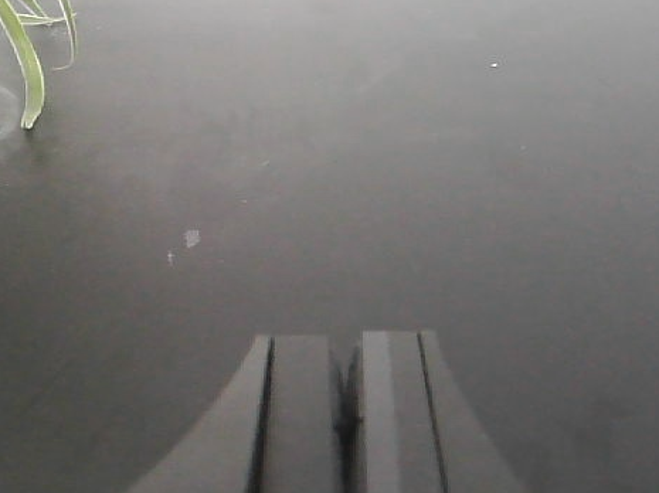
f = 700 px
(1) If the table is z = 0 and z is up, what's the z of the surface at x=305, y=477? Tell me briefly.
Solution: It's 14.9 cm up.
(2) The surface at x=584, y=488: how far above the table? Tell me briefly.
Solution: Its height is 0.0 cm.
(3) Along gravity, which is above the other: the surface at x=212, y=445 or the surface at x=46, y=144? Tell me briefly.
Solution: The surface at x=212, y=445 is higher.
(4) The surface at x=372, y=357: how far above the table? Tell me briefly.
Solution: Its height is 14.5 cm.
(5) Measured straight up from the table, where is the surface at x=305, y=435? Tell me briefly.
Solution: It's 14.7 cm up.
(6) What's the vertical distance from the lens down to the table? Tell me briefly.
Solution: It's 22.5 cm up.
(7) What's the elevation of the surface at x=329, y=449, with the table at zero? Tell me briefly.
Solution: Its height is 14.8 cm.
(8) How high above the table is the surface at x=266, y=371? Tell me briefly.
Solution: Its height is 14.5 cm.
